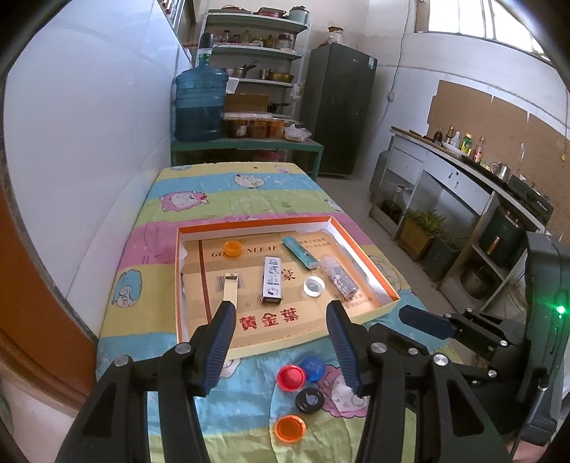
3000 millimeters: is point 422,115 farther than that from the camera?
no
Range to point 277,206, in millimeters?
~505 millimeters
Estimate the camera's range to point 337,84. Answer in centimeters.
~158.5 centimeters
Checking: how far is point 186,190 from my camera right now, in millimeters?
~520 millimeters
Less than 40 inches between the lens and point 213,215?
yes
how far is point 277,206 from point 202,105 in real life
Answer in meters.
~0.773 meters
